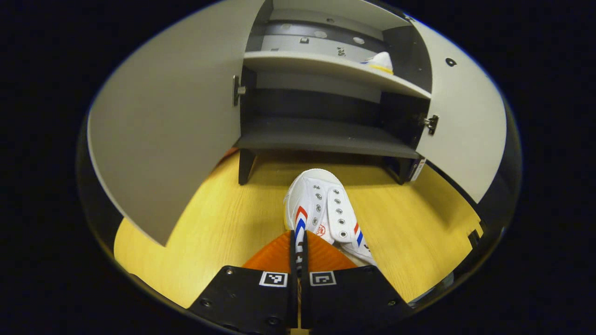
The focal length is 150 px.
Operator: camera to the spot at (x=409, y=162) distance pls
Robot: 13 inches
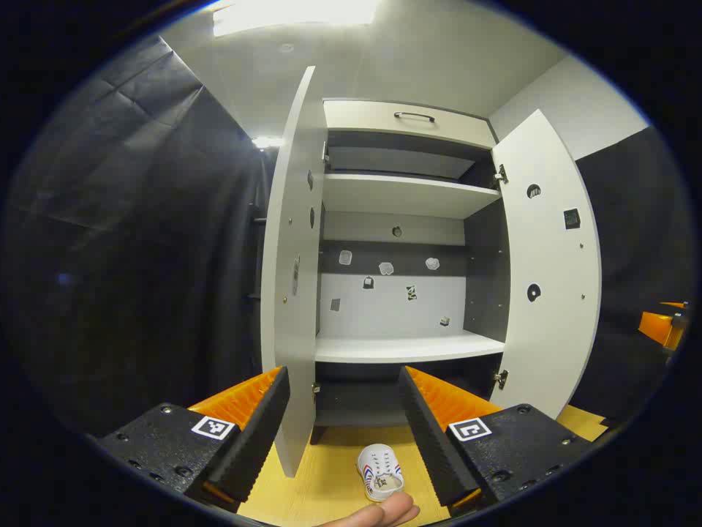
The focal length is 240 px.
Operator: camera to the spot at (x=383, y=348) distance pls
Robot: 21 inches
